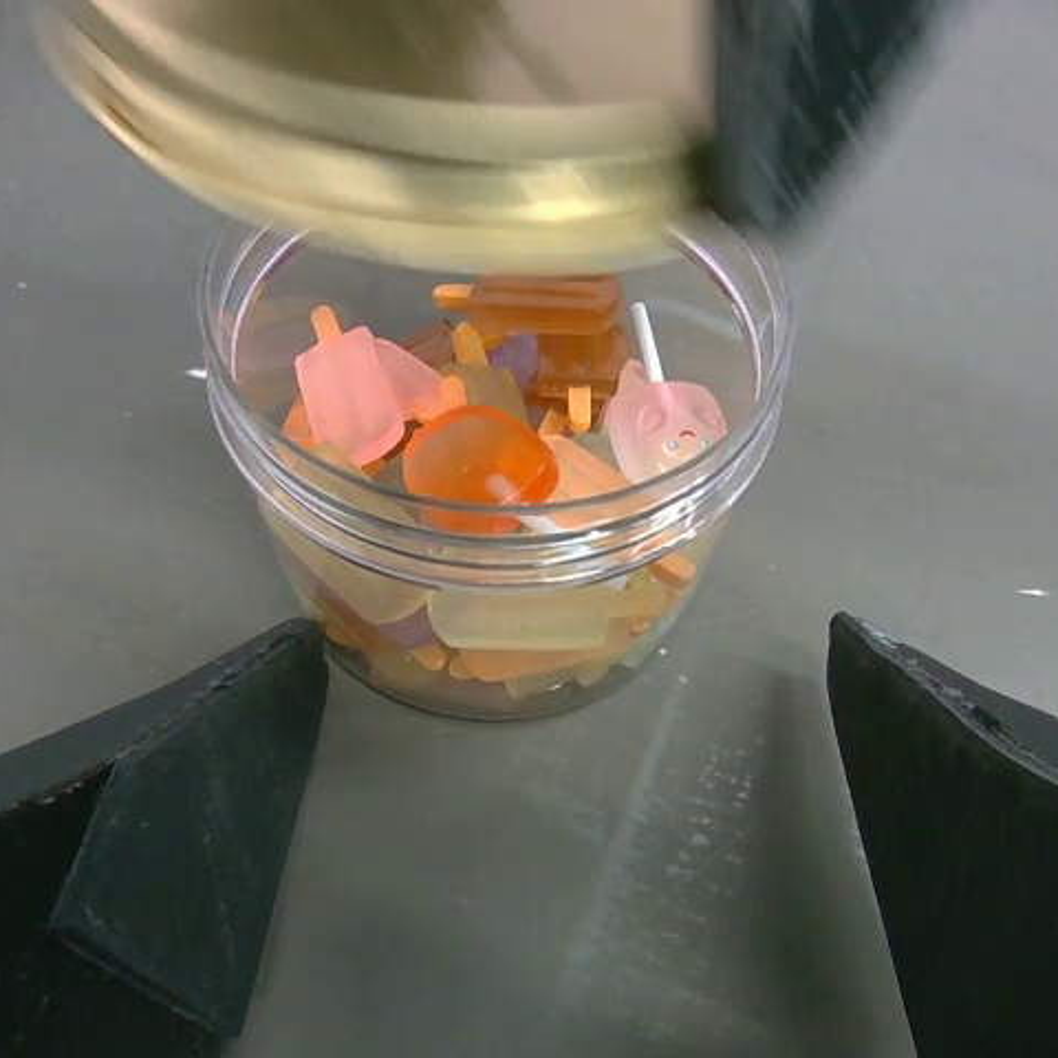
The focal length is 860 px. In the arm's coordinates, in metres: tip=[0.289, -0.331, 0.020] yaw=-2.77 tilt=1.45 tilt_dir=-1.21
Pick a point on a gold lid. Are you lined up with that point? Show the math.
Gold lid: at (435, 133)
Going straight down, the gripper lands at: (572, 641)
Offset right in the image ≈ -0.016 m
Offset up in the image ≈ 0.001 m
Image right, in the arm's axes = (cos(yaw), sin(yaw)) = (cos(-2.77), sin(-2.77)) = (-0.932, -0.363)
Image up, in the arm's axes = (-sin(yaw), cos(yaw)) = (0.363, -0.932)
Move = offset right × image right + offset up × image up = -0.016 × (-0.932, -0.363) + 0.001 × (0.363, -0.932) = (0.015, 0.005) m
Goal = tip + move = (0.289, -0.331) + (0.015, 0.005) = (0.304, -0.326) m
Length of the move = √(0.015² + 0.005²) = 0.016 m
Lined up (within 0.02 m)? 0.016 < 0.02, so yes
